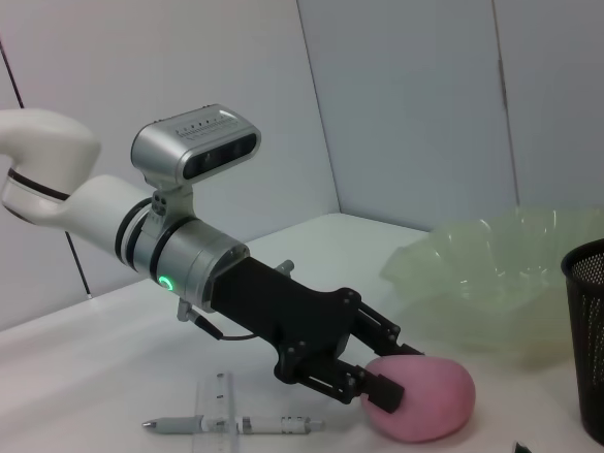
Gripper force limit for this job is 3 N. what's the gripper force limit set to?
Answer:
The gripper force limit is 3 N.
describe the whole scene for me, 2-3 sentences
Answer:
A white robot arm with a silver camera mounted on it reaches in from the left, its black gripper fingers at a rounded pink object. A pen and a clear plastic strip lie on the white table in front, and a translucent pale green bowl and a black mesh container are on the right. Plain light grey panels stand behind the table.
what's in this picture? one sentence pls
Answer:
A white robot arm with a black gripper is at a soft pink object on a white table, with a pen, a clear ruler-like strip, a pale green wavy-edged bowl and a black mesh container nearby.
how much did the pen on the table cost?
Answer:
Can't tell from a photo.
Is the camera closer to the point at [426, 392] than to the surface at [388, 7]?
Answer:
Yep
